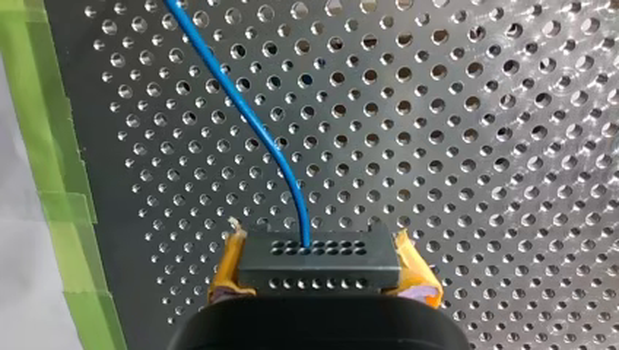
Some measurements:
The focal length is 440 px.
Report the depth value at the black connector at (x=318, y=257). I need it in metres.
About 0.114 metres from the camera.

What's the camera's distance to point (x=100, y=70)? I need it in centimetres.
28.8 centimetres.

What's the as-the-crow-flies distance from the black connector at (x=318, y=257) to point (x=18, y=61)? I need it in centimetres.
About 28.5 centimetres, straight-line.

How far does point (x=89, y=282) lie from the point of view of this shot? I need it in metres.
I'd estimate 0.363 metres.

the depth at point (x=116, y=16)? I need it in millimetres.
Maybe 272 millimetres.

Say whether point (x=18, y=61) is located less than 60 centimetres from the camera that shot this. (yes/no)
yes

